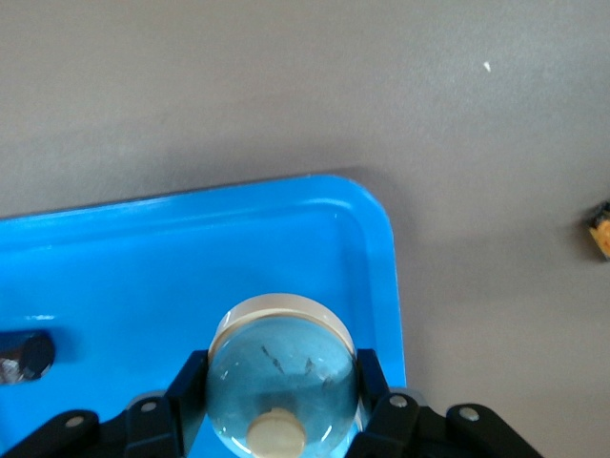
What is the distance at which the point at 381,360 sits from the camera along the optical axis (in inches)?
8.10

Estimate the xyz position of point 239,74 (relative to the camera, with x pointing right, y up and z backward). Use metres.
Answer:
(-0.037, 0.086, -0.204)

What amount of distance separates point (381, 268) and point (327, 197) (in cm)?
4.7

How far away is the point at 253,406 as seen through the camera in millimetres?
117

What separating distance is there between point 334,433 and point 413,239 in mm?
128

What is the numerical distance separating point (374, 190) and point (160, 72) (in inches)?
5.44

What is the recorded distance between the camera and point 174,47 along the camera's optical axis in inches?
7.97

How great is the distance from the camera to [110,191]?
0.743 ft

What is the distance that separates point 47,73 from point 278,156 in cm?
14.3

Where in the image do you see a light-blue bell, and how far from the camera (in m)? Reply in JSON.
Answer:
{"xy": [281, 358], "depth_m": 0.119}

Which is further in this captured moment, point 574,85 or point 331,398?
point 574,85

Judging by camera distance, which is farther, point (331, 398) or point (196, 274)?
point (196, 274)

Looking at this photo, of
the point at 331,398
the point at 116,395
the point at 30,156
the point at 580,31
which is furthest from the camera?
the point at 116,395

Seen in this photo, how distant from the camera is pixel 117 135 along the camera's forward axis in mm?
217

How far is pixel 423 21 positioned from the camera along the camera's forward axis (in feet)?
0.623

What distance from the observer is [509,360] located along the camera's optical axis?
23.4 cm

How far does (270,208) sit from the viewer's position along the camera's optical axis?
18.9 cm

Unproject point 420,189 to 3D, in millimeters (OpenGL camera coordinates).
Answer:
(65, 24, -211)
